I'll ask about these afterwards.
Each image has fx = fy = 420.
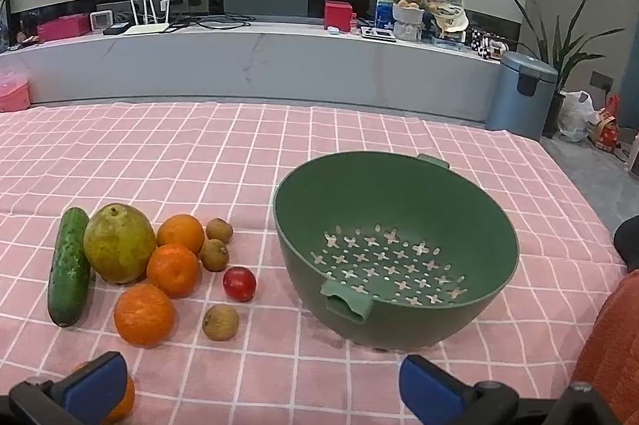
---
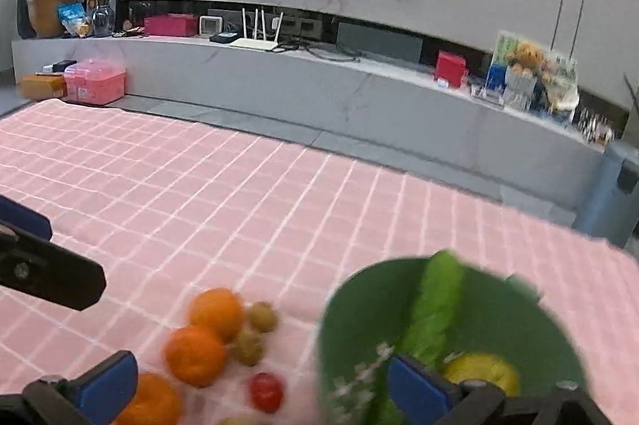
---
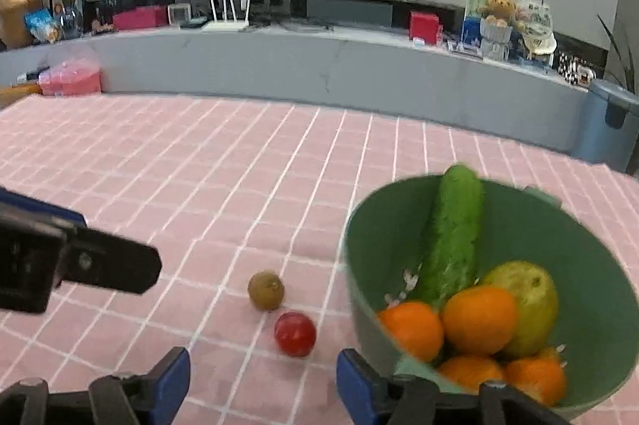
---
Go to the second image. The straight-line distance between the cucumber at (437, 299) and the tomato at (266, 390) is 13.3 centimeters.
